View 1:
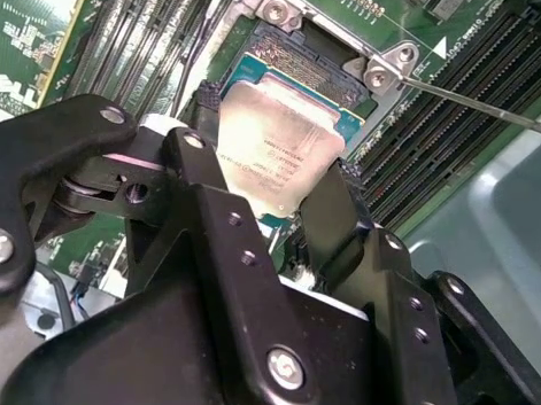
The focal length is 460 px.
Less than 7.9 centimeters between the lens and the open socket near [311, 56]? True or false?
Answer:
False.
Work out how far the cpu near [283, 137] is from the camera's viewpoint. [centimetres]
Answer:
14.5 centimeters.
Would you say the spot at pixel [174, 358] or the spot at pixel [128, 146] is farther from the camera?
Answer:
The spot at pixel [128, 146].
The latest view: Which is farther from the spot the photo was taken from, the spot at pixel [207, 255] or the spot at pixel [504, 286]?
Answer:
The spot at pixel [504, 286].
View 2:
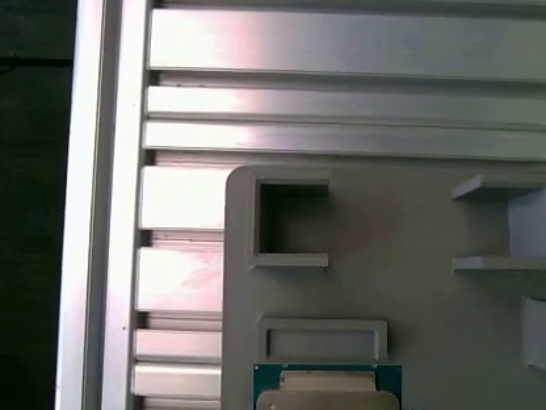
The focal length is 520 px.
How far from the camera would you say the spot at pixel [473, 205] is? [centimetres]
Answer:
24.4 centimeters.
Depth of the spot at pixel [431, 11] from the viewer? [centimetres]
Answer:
26.6 centimeters.
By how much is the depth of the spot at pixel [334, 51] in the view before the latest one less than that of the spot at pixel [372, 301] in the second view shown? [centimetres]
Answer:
7.0 centimeters.
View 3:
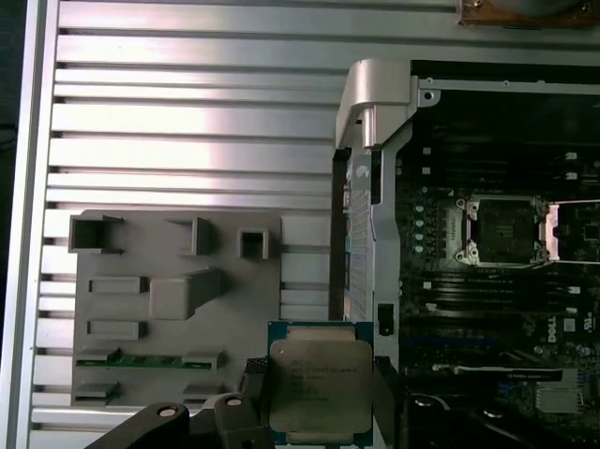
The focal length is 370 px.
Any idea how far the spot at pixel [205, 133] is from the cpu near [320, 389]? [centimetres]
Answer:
33.1 centimeters.
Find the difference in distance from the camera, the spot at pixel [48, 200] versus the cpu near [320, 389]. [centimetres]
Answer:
25.8 centimeters.
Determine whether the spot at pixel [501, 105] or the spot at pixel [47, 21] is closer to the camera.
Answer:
The spot at pixel [501, 105].
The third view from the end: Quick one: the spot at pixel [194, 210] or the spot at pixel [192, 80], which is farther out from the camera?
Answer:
The spot at pixel [192, 80].
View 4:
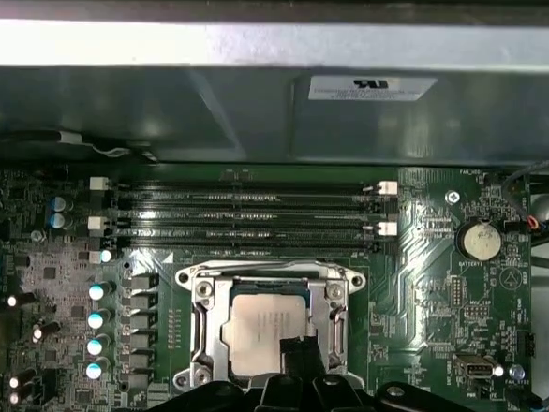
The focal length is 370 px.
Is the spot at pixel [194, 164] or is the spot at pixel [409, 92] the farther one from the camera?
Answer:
The spot at pixel [194, 164].
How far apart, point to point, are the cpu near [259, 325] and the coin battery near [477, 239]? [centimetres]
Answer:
12.4 centimeters.
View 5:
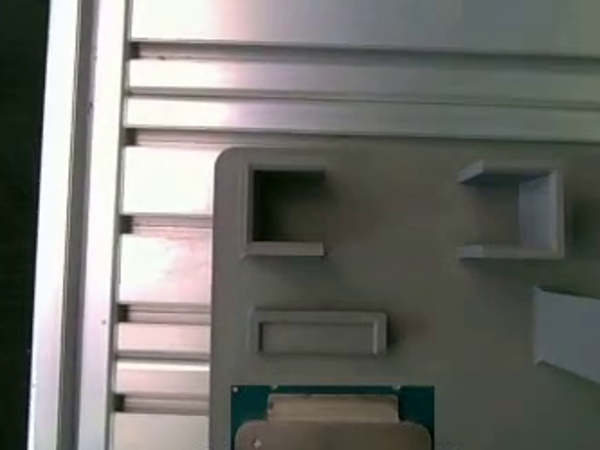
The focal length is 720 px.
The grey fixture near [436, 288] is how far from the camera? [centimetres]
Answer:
31.6 centimeters.
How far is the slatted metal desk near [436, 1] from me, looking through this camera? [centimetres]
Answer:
32.6 centimeters.
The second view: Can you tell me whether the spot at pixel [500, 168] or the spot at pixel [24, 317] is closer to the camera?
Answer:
The spot at pixel [500, 168].
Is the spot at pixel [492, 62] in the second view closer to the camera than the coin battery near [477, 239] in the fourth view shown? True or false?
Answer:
False.
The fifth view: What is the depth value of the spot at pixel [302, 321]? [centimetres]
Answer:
30.4 centimeters.
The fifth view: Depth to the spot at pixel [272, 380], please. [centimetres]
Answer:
30.7 centimeters.
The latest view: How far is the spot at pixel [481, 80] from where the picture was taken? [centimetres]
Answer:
32.6 centimeters.
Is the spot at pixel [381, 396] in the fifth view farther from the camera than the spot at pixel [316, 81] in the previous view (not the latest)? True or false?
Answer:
True.
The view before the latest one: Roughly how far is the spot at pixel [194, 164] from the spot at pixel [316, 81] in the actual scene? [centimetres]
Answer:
12.7 centimeters.
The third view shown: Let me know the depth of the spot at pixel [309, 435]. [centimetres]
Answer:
15.1 centimeters.
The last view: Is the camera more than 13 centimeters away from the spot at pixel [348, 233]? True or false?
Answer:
True.
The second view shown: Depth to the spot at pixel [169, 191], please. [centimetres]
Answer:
25.9 centimeters.
